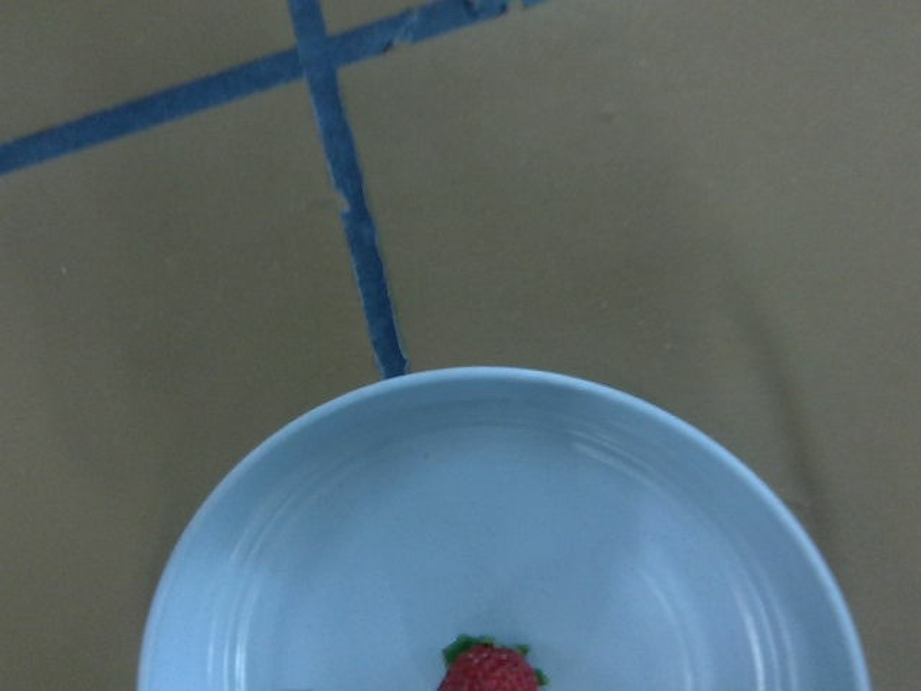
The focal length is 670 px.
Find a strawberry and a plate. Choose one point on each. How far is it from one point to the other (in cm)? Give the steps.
Strawberry: at (488, 671), depth ~ 19.4 cm
Plate: at (289, 546), depth ~ 19.9 cm
Difference in the image plane ~ 6.9 cm
Depth difference = 19.9 - 19.4 = 0.5 cm
Total distance = sqrt(difference in the image plane**2 + depth difference**2) = sqrt(6.9**2 + 0.5**2) = 6.9 cm
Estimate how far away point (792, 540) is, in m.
0.166
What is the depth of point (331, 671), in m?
0.204
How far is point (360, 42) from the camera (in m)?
0.199
